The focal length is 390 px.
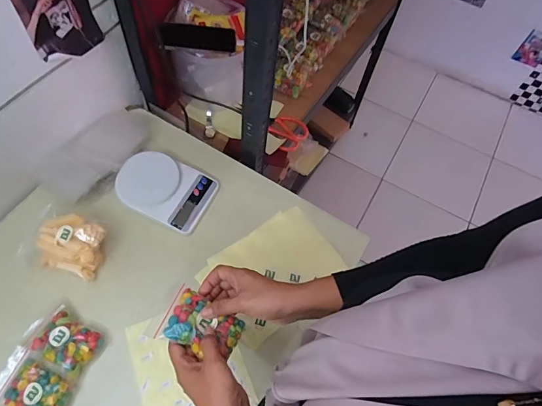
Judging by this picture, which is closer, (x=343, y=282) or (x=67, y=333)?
(x=343, y=282)

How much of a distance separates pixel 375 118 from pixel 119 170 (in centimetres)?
139.4

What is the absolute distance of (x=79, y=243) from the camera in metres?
0.64

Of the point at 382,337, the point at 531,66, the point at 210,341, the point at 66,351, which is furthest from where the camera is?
the point at 531,66

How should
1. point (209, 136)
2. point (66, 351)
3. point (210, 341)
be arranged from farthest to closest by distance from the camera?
point (209, 136) → point (66, 351) → point (210, 341)

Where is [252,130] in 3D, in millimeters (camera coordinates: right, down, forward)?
(-37, -137, 728)

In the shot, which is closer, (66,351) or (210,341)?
(210,341)

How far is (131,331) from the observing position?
630mm

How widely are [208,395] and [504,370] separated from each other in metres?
0.32

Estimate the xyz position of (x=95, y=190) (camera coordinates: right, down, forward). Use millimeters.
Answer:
(-345, -25, 741)

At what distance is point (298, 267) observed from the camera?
70.3 cm

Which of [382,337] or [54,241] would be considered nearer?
[382,337]

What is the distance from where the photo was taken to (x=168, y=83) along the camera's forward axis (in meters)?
0.85

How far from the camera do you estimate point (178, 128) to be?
0.83m

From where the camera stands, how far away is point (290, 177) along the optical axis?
1496 mm

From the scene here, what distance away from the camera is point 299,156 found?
153.9 cm

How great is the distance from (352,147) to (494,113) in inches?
30.86

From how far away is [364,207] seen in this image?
5.133 feet

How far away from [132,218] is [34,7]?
0.36 meters

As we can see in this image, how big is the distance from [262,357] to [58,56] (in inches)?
23.01

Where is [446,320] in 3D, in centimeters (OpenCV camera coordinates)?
(10.2, 6.8, 22.7)

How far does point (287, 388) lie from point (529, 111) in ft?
7.03

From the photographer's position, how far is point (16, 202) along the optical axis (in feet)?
2.33
